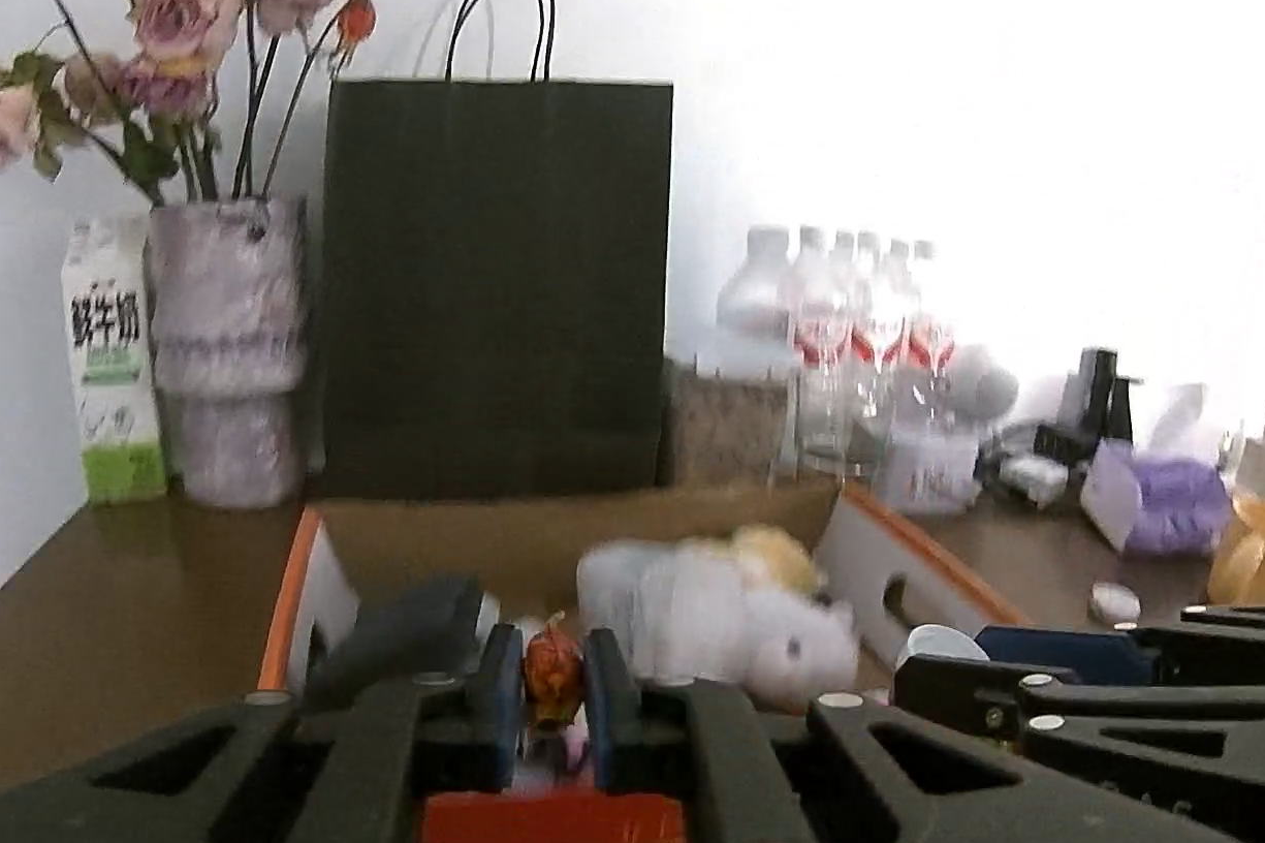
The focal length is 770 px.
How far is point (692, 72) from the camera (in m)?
0.611
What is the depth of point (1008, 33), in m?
0.611
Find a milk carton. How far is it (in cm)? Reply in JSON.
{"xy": [104, 287], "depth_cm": 52.8}
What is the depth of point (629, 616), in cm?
35.7
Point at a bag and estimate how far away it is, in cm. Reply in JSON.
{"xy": [495, 218], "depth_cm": 53.5}
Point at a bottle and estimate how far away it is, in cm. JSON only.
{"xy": [753, 306], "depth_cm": 67.2}
